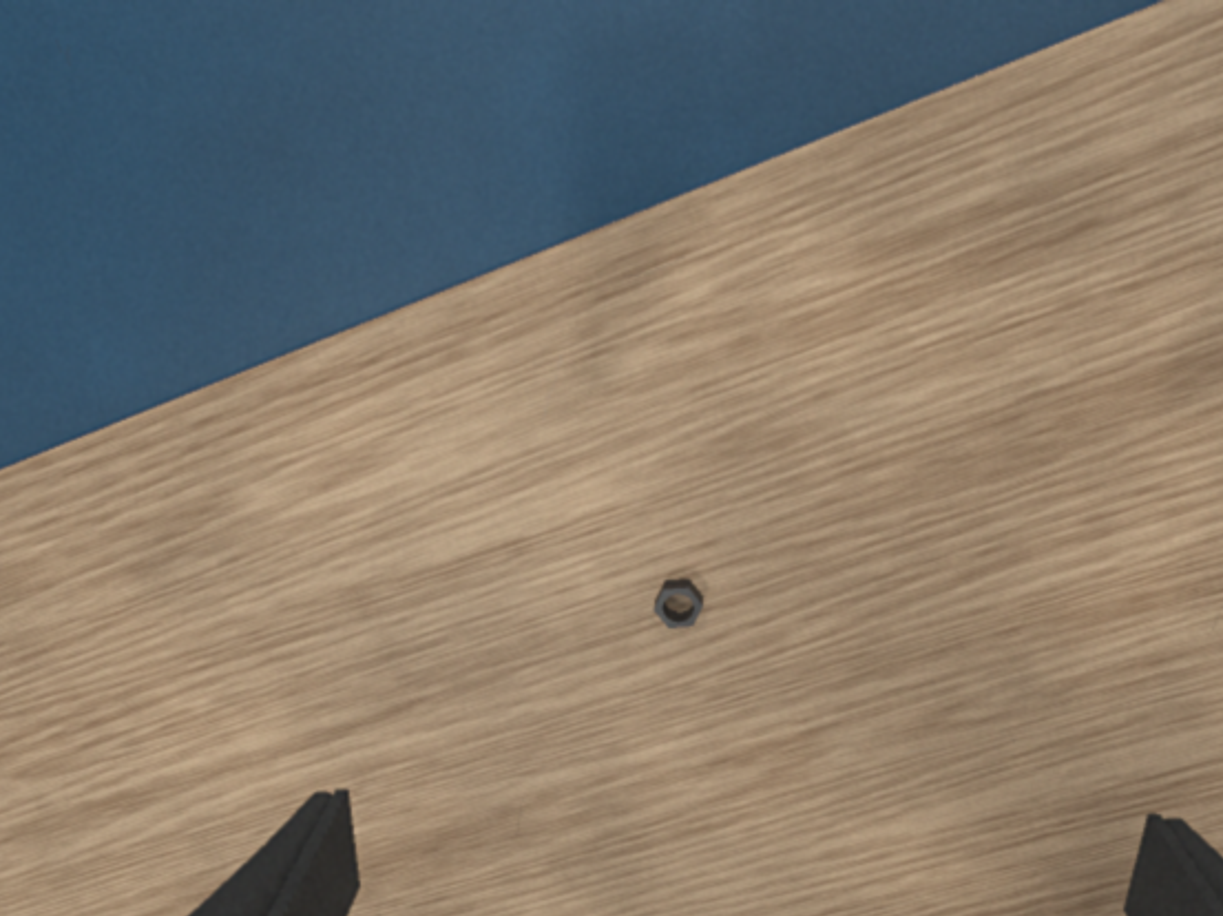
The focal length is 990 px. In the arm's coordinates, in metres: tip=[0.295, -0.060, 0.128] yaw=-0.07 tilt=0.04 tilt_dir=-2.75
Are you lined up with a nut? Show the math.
Nut: pixel (677, 616)
Where the gripper would land: (738, 564)
Error right in the image ~ -0.013 m
Error up in the image ~ -0.013 m
Image right, in the arm's axes = (cos(yaw), sin(yaw)) = (cos(-0.07), sin(-0.07)) = (0.998, -0.070)
Image up, in the arm's axes = (-sin(yaw), cos(yaw)) = (0.070, 0.998)
Move = error right * image right + error up * image up = -0.013 * (0.998, -0.070) + (-0.013) * (0.070, 0.998) = (-0.014, -0.012) m
Goal = tip + move = (0.295, -0.060) + (-0.014, -0.012) = (0.281, -0.072) m
Distance to move = sqrt((-0.014)**2 + (-0.012)**2) = 0.018 m
Lined up (within 0.02 m)? 0.018 < 0.02, so yes
